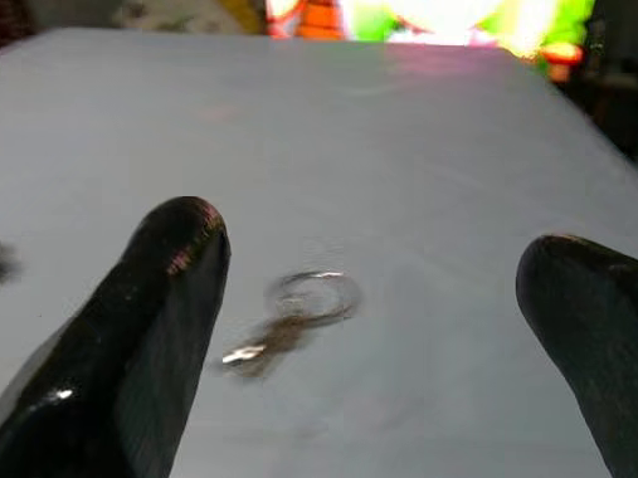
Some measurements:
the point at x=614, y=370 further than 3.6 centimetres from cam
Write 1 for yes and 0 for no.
1

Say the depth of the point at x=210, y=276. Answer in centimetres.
9.3 centimetres

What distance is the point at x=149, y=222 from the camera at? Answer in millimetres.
91 millimetres

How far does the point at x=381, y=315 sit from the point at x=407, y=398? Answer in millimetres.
53 millimetres

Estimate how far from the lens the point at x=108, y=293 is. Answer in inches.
2.8 inches

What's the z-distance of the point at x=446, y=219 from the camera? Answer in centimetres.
35.2 centimetres

